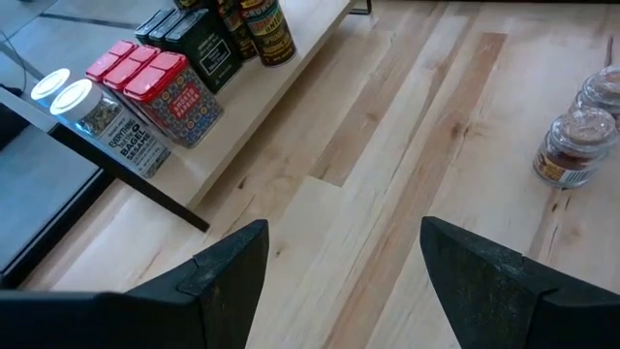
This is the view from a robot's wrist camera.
1. Would you need to slide right to line up with the white-lidded jar @ [93, 115]?
A) No
B) Yes
A
2. What distance is the green-lidded spice jar @ [274, 30] from the robot's fingertips?
A) 8 cm
B) 16 cm
C) 32 cm
C
3. How far is it, along the gripper's heading, from the fingertips to the white-lidded jar @ [93, 115]?
A) 11 cm
B) 36 cm
C) 66 cm
D) 19 cm
D
4. What vertical correction in the tool frame aligns the tool tip with the white-lidded jar @ [93, 115]? Answer in cm.
Up by 1 cm
